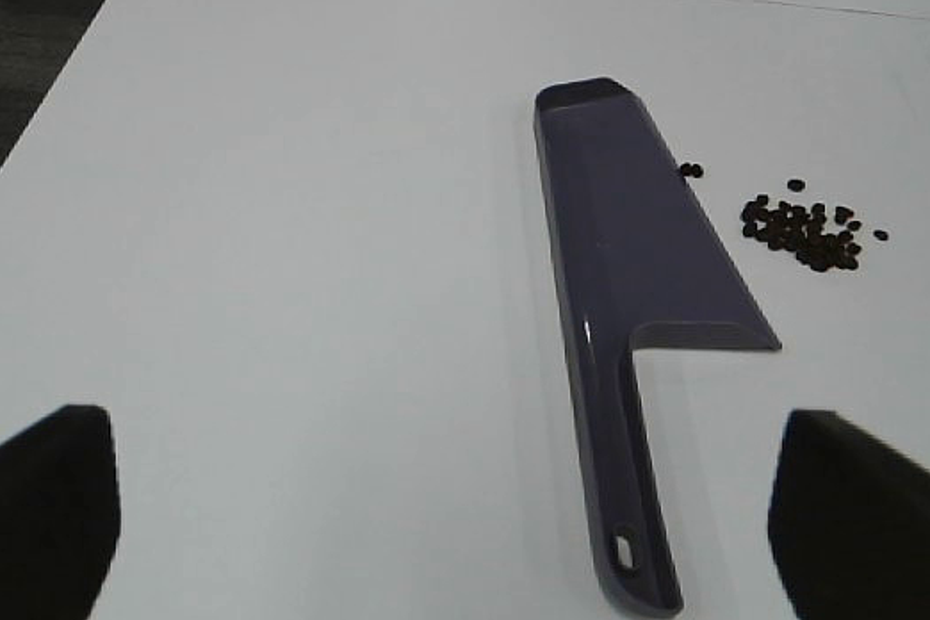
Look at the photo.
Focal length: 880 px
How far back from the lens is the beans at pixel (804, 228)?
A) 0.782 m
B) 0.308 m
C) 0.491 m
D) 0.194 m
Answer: C
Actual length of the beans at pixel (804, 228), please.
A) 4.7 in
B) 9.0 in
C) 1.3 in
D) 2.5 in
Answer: D
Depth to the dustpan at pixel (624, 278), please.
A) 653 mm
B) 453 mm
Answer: B
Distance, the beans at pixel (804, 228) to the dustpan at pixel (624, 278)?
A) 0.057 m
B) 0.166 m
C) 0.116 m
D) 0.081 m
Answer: C
